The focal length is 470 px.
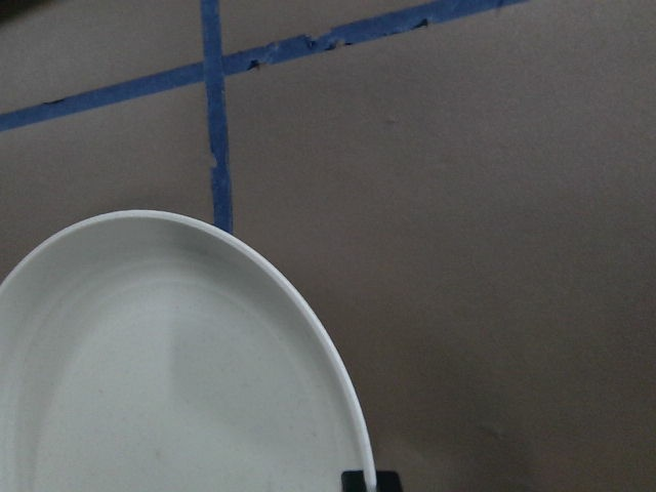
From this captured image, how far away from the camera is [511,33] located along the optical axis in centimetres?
18.1

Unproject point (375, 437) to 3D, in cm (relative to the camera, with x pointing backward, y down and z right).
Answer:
(-18.6, 7.6, 1.8)

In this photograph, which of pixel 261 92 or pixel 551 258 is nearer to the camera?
pixel 551 258

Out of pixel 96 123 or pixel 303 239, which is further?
pixel 96 123

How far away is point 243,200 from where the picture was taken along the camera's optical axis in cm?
21.2

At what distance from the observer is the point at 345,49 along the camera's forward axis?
7.94 inches

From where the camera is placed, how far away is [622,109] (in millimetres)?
168

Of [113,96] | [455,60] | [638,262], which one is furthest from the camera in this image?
[113,96]

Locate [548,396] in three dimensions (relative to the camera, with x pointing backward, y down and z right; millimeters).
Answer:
(-169, 54, 78)

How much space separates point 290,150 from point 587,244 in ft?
0.40

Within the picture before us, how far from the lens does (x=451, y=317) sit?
7.13 inches

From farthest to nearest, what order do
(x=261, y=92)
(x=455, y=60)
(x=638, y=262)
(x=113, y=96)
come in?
(x=113, y=96) > (x=261, y=92) > (x=455, y=60) > (x=638, y=262)

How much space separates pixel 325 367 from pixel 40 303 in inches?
5.27

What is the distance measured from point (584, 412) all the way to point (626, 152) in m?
0.09

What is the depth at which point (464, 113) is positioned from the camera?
0.606ft

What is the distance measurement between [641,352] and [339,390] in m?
0.10

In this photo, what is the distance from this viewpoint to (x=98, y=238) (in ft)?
0.65

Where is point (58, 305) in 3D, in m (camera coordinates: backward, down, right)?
(-0.214, 0.028, -0.122)

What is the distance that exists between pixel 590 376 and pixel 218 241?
0.14 metres

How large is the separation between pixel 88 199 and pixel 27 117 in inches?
2.55

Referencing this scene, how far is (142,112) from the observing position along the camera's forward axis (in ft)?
0.76

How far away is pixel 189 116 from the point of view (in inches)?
8.81

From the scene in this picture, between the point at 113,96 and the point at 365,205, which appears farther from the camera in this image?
the point at 113,96
